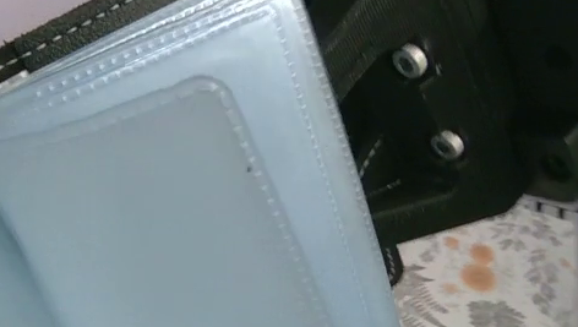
**Question:** I want the depth gap: how far behind the spot at (154, 225) is the spot at (353, 115), in inches? Just the number.
**Answer:** 1.6

**Question:** I want to know how far the spot at (437, 256) is from the spot at (376, 109). Answer in inches. Just the number.
**Answer:** 21.9

**Question:** depth of the spot at (300, 190)
Answer in inches. Just the number.
**Answer:** 3.4

**Question:** Distance from camera to the spot at (241, 196): does it exceed 8 inches?
**Answer:** no

**Question:** Which is nearer in depth, the spot at (212, 201) or the spot at (376, 109)?
**Answer:** spot at (212, 201)

